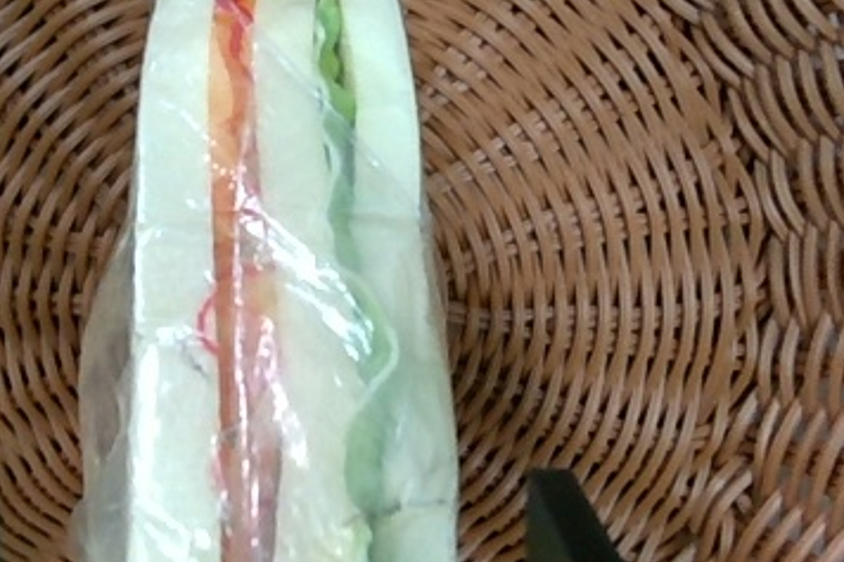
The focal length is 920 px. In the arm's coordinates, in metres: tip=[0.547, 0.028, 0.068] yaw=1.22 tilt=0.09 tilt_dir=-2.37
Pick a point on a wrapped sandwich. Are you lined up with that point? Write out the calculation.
Wrapped sandwich: pixel (278, 373)
Spot straight below the gripper: (254, 445)
Error right in the picture ≈ 0.008 m
Error up in the picture ≈ 0.022 m
Picture right, in the arm's axes = (cos(yaw), sin(yaw)) = (cos(1.22), sin(1.22)) = (0.344, 0.939)
Picture up, in the arm's axes = (-sin(yaw), cos(yaw)) = (-0.939, 0.344)
Move = error right × picture right + error up × picture up = 0.008 × (0.344, 0.939) + 0.022 × (-0.939, 0.344) = (-0.018, 0.015) m
Target = tip + move = (0.547, 0.028) + (-0.018, 0.015) = (0.529, 0.043) m
Length of the move = √((-0.018)² + 0.015²) = 0.023 m
Lined up (within 0.02 m)? 0.023 ≥ 0.02, so no
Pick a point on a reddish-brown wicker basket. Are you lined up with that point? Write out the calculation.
Reddish-brown wicker basket: pixel (698, 43)
Spot straight below the gripper: (254, 445)
Error right in the picture ≈ 0.093 m
Error up in the picture ≈ 0.069 m
Picture right, in the arm's axes = (cos(yaw), sin(yaw)) = (cos(1.22), sin(1.22)) = (0.344, 0.939)
Picture up, in the arm's axes = (-sin(yaw), cos(yaw)) = (-0.939, 0.344)
Move = error right × picture right + error up × picture up = 0.093 × (0.344, 0.939) + 0.069 × (-0.939, 0.344) = (-0.033, 0.111) m
Target = tip + move = (0.547, 0.028) + (-0.033, 0.111) = (0.514, 0.139) m
Length of the move = √((-0.033)² + 0.111²) = 0.116 m
Lined up (within 0.02 m)? 0.116 ≥ 0.02, so no
